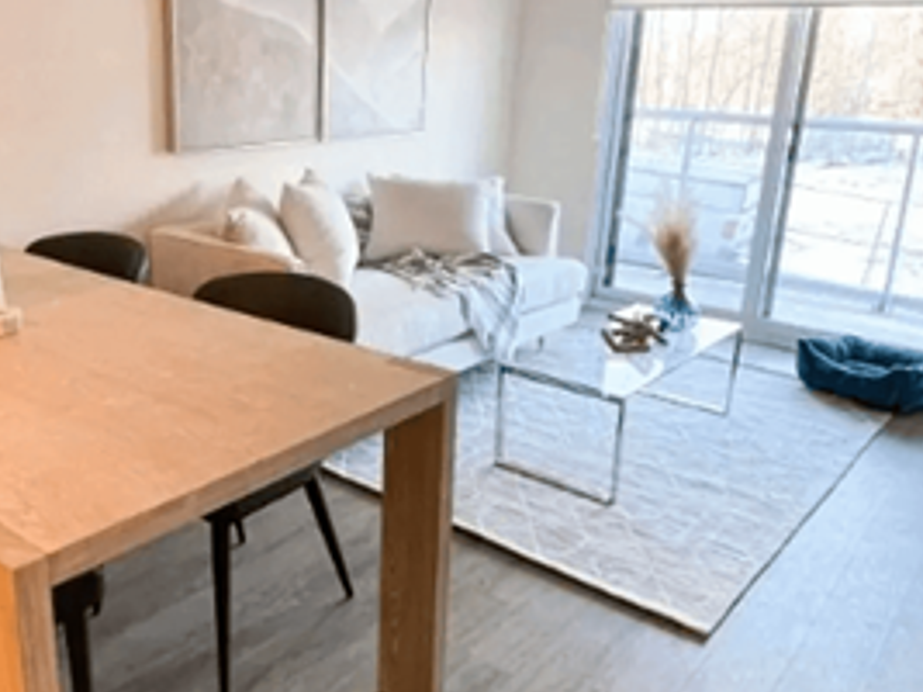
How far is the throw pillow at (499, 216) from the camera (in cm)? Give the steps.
Edge pixels: (490, 177), (505, 257)
Actual size ~ 37.6 cm
Size in pixels = sqrt((505 - 490)**2 + (257 - 177)**2) = 81 px
Focal length ~ 910 px
Distance = focal length * actual size / size in pixels = 910 * 37.6 / 81 = 422.4 cm
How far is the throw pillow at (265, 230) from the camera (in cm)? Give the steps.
Edge pixels: (222, 231), (299, 260)
Actual size ~ 29.5 cm
Size in pixels = sqrt((299 - 222)**2 + (260 - 231)**2) = 82 px
Distance = focal length * actual size / size in pixels = 910 * 29.5 / 82 = 327.4 cm
